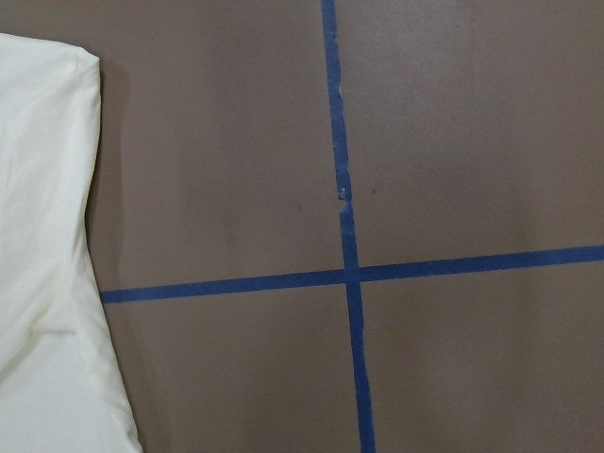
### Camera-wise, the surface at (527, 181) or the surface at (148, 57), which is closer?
surface at (527, 181)

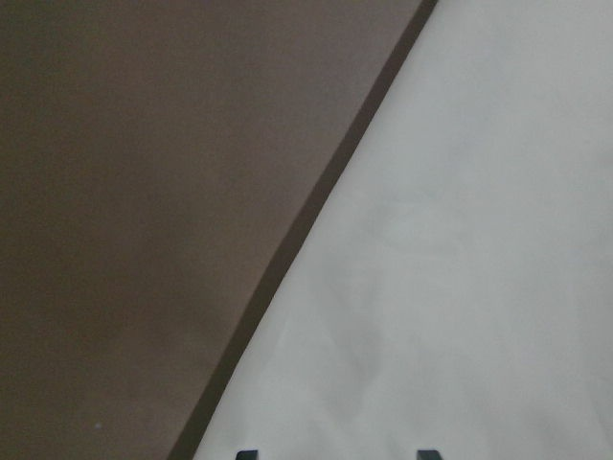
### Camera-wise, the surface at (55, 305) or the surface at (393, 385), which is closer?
surface at (55, 305)

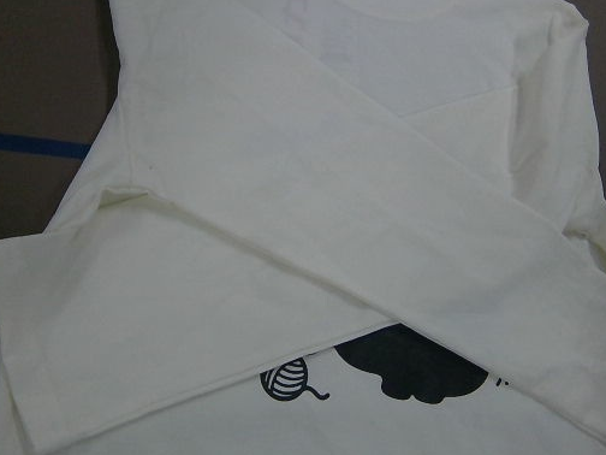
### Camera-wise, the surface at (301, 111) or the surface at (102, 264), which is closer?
surface at (102, 264)

